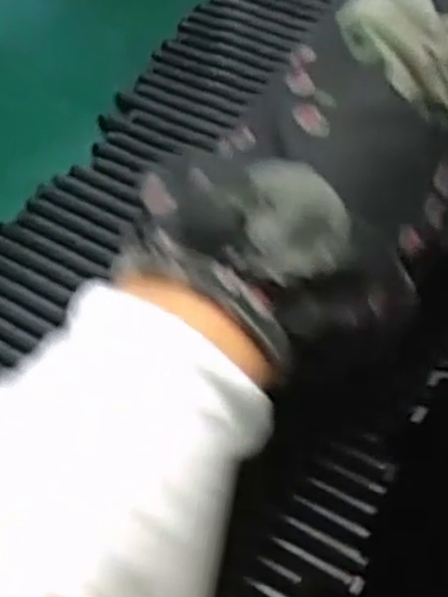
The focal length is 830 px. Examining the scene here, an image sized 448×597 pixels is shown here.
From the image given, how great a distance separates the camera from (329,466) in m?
0.284

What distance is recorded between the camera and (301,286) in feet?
0.681

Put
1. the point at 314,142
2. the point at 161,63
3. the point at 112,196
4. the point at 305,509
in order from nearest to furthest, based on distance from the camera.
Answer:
the point at 314,142 → the point at 305,509 → the point at 112,196 → the point at 161,63

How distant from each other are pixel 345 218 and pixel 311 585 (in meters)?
0.121

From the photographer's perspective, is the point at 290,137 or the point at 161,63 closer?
the point at 290,137

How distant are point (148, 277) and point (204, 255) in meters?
0.018

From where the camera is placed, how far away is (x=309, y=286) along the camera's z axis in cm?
20.8

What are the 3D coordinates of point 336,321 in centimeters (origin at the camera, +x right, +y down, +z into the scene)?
(2.8, 0.6, 21.6)

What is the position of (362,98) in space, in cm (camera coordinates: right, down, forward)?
(3.6, -5.3, 22.6)

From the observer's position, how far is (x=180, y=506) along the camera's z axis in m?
0.192

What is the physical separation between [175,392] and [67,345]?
1.67 inches

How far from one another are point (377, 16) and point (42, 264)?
158mm

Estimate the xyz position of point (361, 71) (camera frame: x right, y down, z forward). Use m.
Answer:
(0.036, -0.061, 0.230)

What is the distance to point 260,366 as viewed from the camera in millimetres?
210

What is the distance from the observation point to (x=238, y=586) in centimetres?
26.0

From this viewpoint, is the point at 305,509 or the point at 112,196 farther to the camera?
the point at 112,196

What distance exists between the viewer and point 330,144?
22.4 centimetres

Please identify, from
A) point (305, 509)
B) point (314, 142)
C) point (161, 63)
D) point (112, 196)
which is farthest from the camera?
point (161, 63)

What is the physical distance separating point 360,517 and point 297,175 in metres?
0.121

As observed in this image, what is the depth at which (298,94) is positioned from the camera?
0.234 metres

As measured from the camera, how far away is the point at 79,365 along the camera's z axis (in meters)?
0.217

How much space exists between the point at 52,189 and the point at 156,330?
16.2cm
